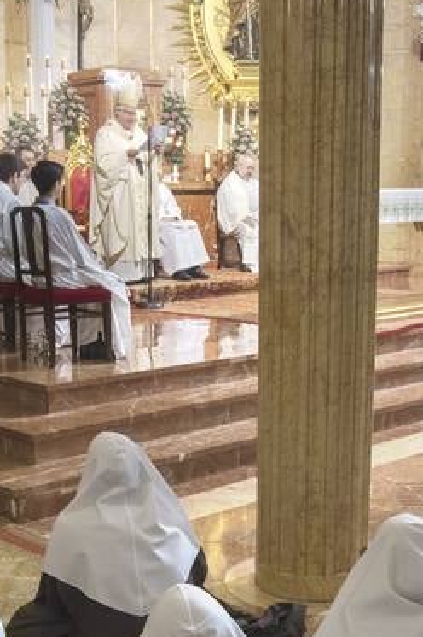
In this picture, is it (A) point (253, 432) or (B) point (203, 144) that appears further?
(B) point (203, 144)

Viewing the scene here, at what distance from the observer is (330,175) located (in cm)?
422

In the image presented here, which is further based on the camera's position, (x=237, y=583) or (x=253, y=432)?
(x=253, y=432)

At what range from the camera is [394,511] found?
18.4 ft

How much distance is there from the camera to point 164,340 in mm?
8531

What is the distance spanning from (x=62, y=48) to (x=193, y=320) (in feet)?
17.3

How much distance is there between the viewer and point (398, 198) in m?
9.96

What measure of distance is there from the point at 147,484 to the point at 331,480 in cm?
101

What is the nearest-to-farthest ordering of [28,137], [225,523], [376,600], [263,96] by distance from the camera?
[376,600]
[263,96]
[225,523]
[28,137]

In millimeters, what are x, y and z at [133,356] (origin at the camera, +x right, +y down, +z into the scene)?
(-563, 279, 7712)

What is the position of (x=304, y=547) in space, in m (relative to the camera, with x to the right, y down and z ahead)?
(0.39, 0.96, 4.41)

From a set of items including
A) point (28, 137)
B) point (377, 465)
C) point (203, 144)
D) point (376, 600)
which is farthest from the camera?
point (203, 144)

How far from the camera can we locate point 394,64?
47.8 ft

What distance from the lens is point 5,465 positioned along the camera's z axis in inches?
239

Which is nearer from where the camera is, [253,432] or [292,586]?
[292,586]

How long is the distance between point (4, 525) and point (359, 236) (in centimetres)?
248

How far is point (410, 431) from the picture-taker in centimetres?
778

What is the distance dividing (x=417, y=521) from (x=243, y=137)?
37.1ft

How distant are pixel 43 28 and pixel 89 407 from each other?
734 centimetres

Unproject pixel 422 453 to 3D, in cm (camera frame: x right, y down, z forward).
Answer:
(141, 91, 707)

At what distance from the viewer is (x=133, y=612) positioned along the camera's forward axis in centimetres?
348

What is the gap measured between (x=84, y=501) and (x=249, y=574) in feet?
4.31

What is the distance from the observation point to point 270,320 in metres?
4.40
